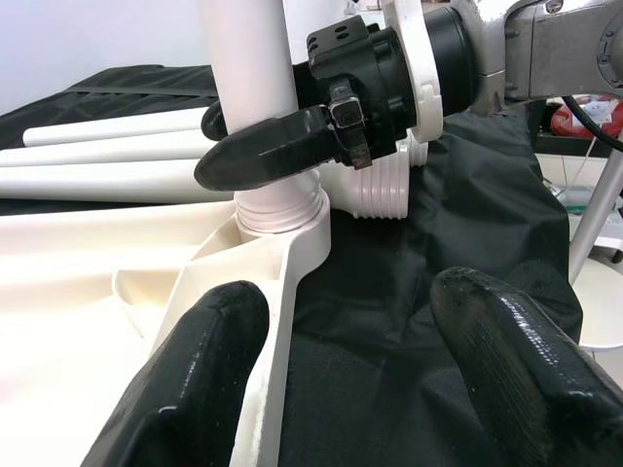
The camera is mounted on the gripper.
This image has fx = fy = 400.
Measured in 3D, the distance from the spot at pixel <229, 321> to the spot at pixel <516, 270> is 8.1 inches.
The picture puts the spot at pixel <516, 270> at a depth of 9.2 inches.
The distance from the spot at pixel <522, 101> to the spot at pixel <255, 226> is 5.6 inches.
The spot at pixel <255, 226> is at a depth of 8.5 inches.
